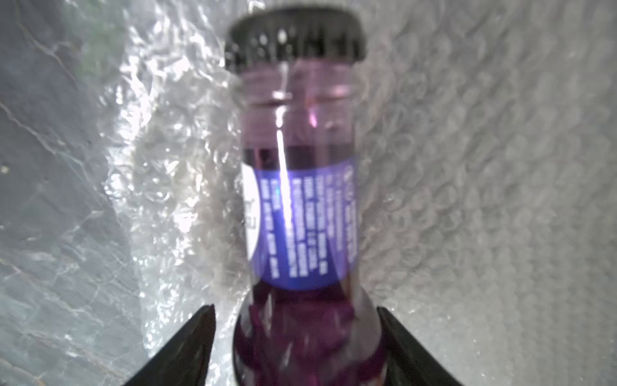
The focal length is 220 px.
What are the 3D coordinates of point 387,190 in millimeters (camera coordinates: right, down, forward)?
(36, -1, 89)

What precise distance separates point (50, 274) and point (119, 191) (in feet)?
0.193

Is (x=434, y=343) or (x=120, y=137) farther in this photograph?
(x=434, y=343)

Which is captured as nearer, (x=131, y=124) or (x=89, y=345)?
(x=131, y=124)

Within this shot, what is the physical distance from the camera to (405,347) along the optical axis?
73 mm

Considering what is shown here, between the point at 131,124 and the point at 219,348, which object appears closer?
the point at 131,124

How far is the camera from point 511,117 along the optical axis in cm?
7.9

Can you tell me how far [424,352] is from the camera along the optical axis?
7.1 cm

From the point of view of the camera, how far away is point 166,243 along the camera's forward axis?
0.313 ft

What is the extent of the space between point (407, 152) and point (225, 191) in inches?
2.87

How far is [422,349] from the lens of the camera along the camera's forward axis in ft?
0.236

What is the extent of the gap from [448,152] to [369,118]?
0.114 ft

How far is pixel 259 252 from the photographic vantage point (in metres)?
0.068

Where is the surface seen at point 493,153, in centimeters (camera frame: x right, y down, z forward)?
(7.6, -1.4, 8.4)

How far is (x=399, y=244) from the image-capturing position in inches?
3.95

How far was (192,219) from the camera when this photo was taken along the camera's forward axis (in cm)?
9.1

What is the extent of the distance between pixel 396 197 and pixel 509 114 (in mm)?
47

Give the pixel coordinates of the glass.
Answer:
(300,217)
